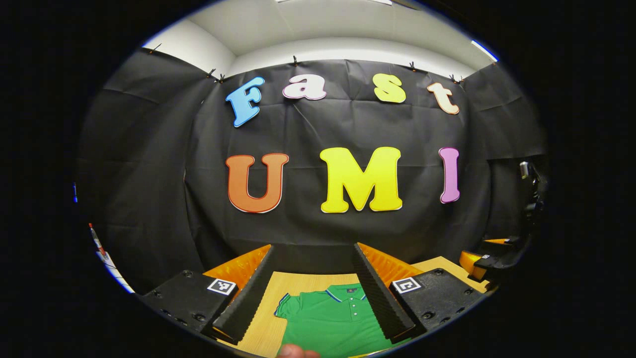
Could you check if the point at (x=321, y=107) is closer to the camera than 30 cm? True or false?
false
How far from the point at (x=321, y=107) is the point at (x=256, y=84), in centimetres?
44.9
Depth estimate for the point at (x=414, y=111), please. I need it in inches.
25.2
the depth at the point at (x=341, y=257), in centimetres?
61.3
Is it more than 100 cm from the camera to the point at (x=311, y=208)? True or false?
false
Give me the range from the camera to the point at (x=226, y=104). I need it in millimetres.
721
